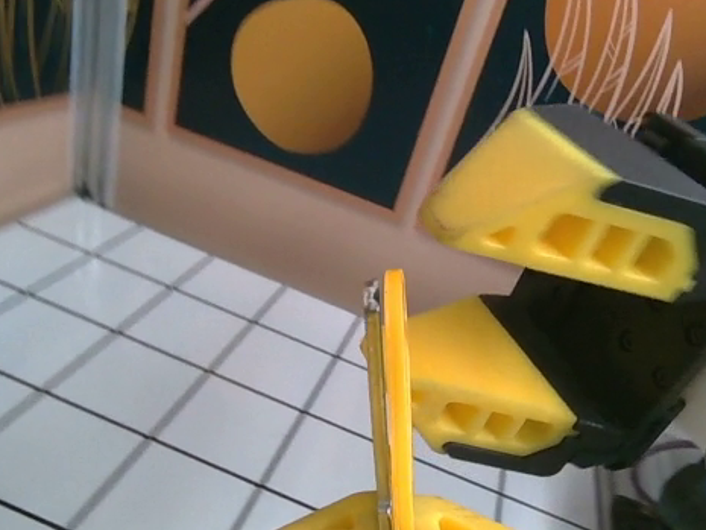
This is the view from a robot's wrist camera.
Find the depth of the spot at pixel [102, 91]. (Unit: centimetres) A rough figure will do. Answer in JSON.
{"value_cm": 79}
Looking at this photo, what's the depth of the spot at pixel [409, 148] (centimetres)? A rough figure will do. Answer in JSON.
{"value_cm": 73}
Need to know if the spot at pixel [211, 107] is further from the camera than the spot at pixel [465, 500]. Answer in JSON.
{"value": true}
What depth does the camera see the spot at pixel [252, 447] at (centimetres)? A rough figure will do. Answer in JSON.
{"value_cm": 51}
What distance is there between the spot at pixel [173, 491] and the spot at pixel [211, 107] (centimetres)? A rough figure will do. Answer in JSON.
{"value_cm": 49}
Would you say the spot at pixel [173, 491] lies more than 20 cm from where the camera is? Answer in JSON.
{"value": true}
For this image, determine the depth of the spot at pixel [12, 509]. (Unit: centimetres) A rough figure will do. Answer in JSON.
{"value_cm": 41}
